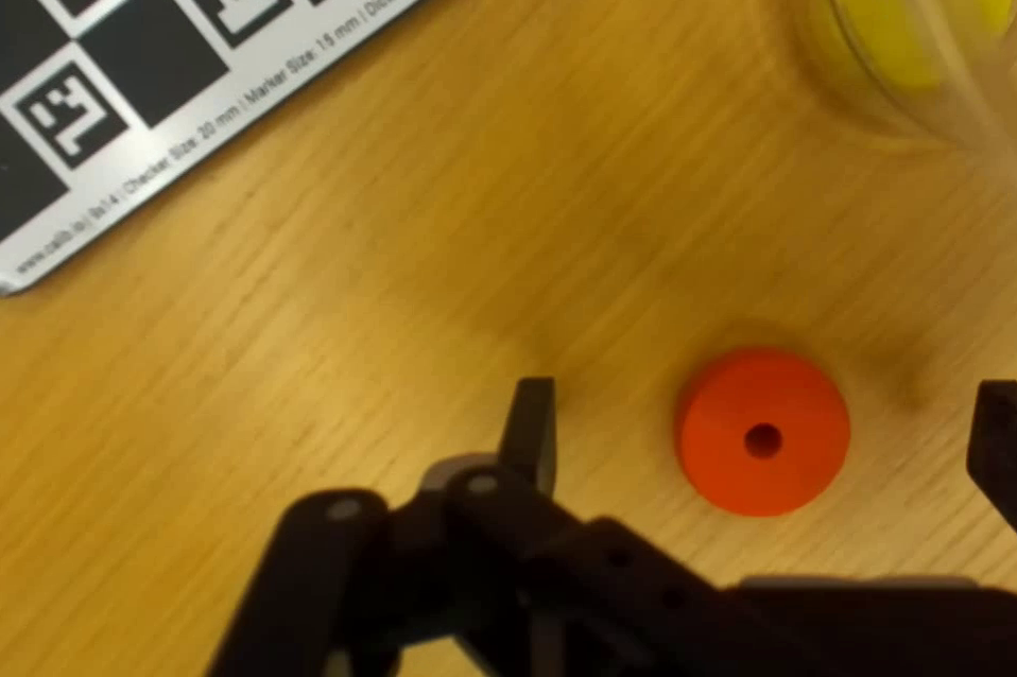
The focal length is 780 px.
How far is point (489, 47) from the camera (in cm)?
15.5
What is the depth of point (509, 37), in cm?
15.5
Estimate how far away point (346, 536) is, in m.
0.101
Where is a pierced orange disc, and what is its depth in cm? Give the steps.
Position in the image: (722, 433)
Opposite edges: (674, 431), (849, 431)
Apparent size = 849 - 674 = 175 px
True size ≈ 3.7 cm
Depth = focal length · true size / apparent size = 780 · 3.7 / 175 = 16.5 cm
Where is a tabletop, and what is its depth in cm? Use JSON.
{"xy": [203, 391], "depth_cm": 16.9}
